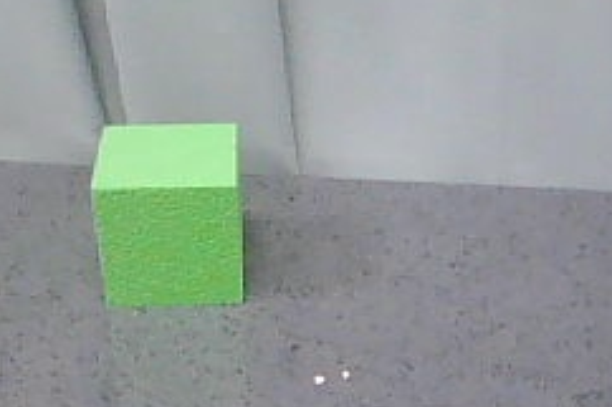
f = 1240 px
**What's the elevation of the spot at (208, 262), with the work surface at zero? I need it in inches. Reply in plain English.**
Its height is 0.9 inches.

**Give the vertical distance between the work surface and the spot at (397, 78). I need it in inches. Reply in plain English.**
It's 2.1 inches up.

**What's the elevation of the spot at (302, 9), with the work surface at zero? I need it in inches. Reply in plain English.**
Its height is 3.3 inches.

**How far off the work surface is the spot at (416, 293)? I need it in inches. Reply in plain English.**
It's 0.0 inches up.

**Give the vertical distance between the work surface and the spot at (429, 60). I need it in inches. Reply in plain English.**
It's 2.5 inches up.

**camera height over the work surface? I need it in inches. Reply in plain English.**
The camera is at 12.1 inches.

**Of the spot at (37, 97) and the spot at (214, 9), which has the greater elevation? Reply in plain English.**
It's the spot at (214, 9).

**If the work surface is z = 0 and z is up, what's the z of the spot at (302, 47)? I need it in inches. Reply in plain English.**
Its height is 2.6 inches.

